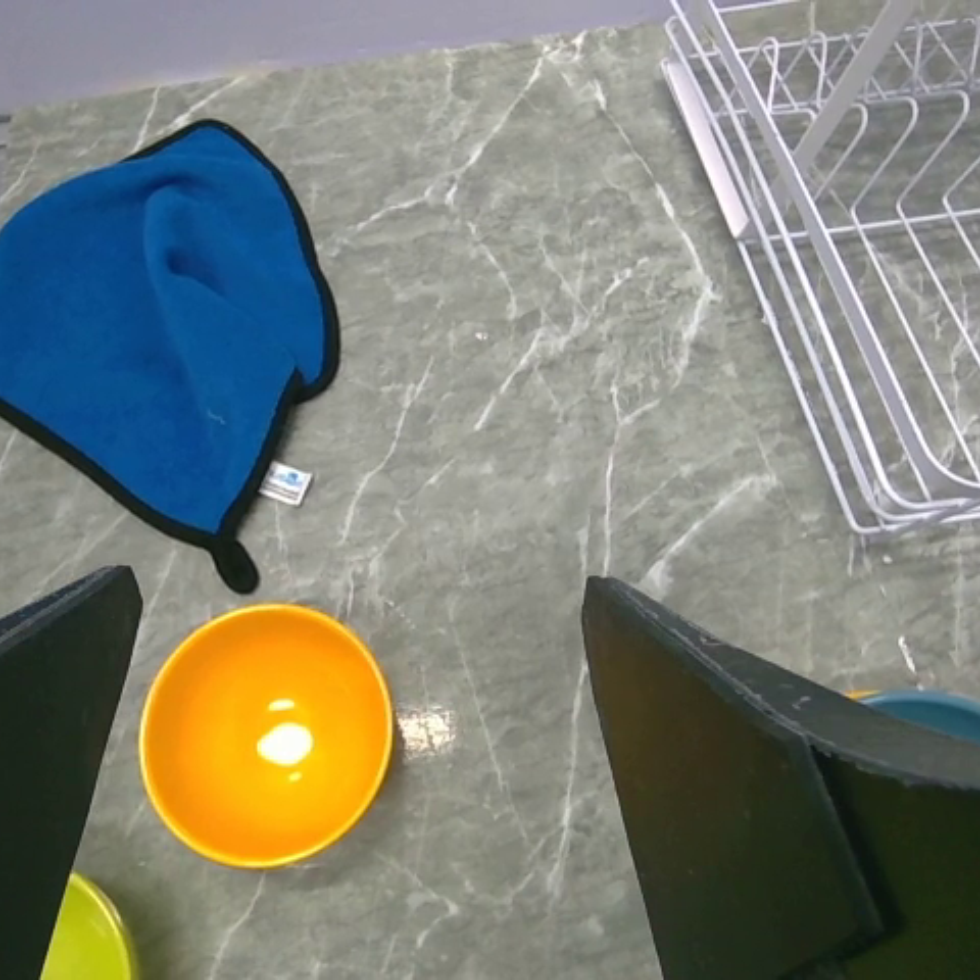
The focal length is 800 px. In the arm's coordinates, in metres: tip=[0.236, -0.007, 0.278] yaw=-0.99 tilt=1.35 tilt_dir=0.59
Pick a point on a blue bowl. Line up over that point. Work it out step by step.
Blue bowl: pixel (956, 715)
Going straight down, the gripper lands at: (409, 779)
Offset right in the image ≈ 0.221 m
Offset up in the image ≈ 0.014 m
Image right, in the arm's axes = (cos(yaw), sin(yaw)) = (cos(-0.99), sin(-0.99)) = (0.549, -0.836)
Image up, in the arm's axes = (-sin(yaw), cos(yaw)) = (0.836, 0.549)
Move = offset right · image right + offset up · image up = 0.221 · (0.549, -0.836) + 0.014 · (0.836, 0.549) = (0.133, -0.177) m
New position = tip + move = (0.236, -0.007) + (0.133, -0.177) = (0.369, -0.184) m
Length of the move = √(0.133² + (-0.177)²) = 0.221 m
Lined up before the move (within 0.02 m)? 0.221 ≥ 0.02, so no
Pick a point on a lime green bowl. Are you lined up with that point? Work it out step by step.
Lime green bowl: pixel (90, 948)
Going straight down, the gripper lands at: (409, 779)
Offset right in the image ≈ -0.136 m
Offset up in the image ≈ -0.074 m
Image right, in the arm's axes = (cos(yaw), sin(yaw)) = (cos(-0.99), sin(-0.99)) = (0.549, -0.836)
Image up, in the arm's axes = (-sin(yaw), cos(yaw)) = (0.836, 0.549)
Move = offset right · image right + offset up · image up = -0.136 · (0.549, -0.836) + (-0.074) · (0.836, 0.549) = (-0.137, 0.073) m
New position = tip + move = (0.236, -0.007) + (-0.137, 0.073) = (0.099, 0.066) m
Length of the move = √((-0.137)² + 0.073²) = 0.155 m
Lined up (within 0.02 m)? 0.155 ≥ 0.02, so no
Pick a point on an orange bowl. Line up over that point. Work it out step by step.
Orange bowl: pixel (266, 713)
Going straight down, the gripper lands at: (409, 779)
Offset right in the image ≈ -0.069 m
Offset up in the image ≈ 0.028 m
Image right, in the arm's axes = (cos(yaw), sin(yaw)) = (cos(-0.99), sin(-0.99)) = (0.549, -0.836)
Image up, in the arm's axes = (-sin(yaw), cos(yaw)) = (0.836, 0.549)
Move = offset right · image right + offset up · image up = -0.069 · (0.549, -0.836) + 0.028 · (0.836, 0.549) = (-0.014, 0.073) m
New position = tip + move = (0.236, -0.007) + (-0.014, 0.073) = (0.222, 0.066) m
Length of the move = √((-0.014)² + 0.073²) = 0.074 m
Lined up before the move (within 0.02 m)? 0.074 ≥ 0.02, so no
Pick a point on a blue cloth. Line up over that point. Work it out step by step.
Blue cloth: pixel (143, 321)
Going straight down, the gripper lands at: (409, 779)
Offset right in the image ≈ -0.169 m
Offset up in the image ≈ 0.274 m
Image right, in the arm's axes = (cos(yaw), sin(yaw)) = (cos(-0.99), sin(-0.99)) = (0.549, -0.836)
Image up, in the arm's axes = (-sin(yaw), cos(yaw)) = (0.836, 0.549)
Move = offset right · image right + offset up · image up = -0.169 · (0.549, -0.836) + 0.274 · (0.836, 0.549) = (0.136, 0.292) m
New position = tip + move = (0.236, -0.007) + (0.136, 0.292) = (0.372, 0.285) m
Length of the move = √(0.136² + 0.292²) = 0.322 m
Lined up before the move (within 0.02 m)? 0.322 ≥ 0.02, so no
